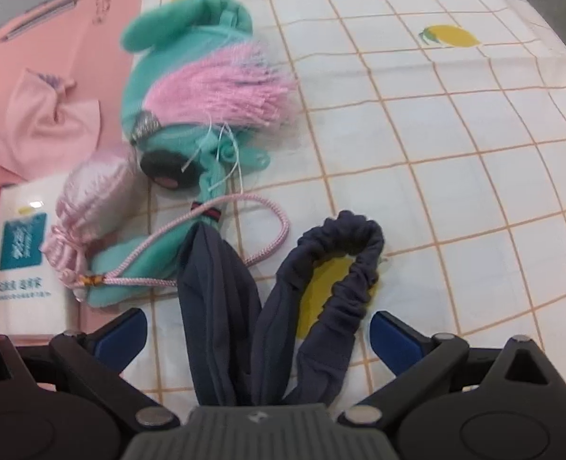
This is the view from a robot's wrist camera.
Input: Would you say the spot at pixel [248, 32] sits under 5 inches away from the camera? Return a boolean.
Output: false
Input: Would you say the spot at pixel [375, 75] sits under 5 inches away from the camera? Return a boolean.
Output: false
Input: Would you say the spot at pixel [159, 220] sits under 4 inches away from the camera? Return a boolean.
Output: false
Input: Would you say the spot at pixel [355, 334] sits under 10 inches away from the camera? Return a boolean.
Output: true
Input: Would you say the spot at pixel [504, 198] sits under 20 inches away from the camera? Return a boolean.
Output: true
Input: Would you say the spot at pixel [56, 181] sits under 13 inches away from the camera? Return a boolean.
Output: true
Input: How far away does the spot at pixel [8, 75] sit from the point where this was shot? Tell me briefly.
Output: 10.2 inches.
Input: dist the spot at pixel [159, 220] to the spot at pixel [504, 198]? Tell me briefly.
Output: Estimated: 7.8 inches.
